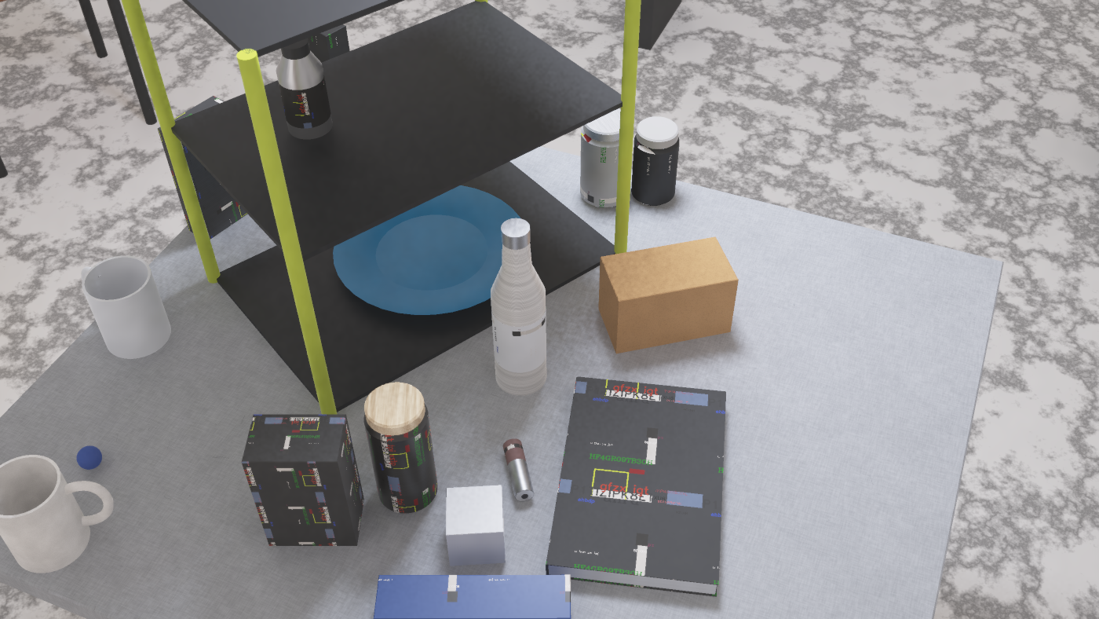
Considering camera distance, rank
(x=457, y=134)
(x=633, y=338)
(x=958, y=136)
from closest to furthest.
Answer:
(x=457, y=134) → (x=633, y=338) → (x=958, y=136)

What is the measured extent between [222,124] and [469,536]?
0.55 metres

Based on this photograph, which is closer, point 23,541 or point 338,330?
point 23,541

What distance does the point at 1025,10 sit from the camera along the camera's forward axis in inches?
128.15

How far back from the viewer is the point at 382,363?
1329 mm

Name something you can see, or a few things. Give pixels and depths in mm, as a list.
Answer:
- block (475, 525): 1109 mm
- book (640, 487): 1181 mm

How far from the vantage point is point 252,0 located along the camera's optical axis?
1004mm

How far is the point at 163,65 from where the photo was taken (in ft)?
10.13

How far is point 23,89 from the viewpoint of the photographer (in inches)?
118.61

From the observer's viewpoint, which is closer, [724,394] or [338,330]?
[724,394]

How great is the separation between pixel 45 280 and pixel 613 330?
65.49 inches

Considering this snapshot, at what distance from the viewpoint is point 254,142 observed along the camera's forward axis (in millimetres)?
1245

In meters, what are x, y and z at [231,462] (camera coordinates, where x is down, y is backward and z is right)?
(0.168, -1.236, -0.350)

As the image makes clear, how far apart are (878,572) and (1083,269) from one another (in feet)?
5.38

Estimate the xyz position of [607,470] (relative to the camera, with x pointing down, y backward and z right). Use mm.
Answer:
(172, -1196, 62)

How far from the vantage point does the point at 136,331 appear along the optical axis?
1317mm

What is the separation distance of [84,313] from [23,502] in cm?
135.6

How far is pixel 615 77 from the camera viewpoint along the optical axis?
3.03 metres
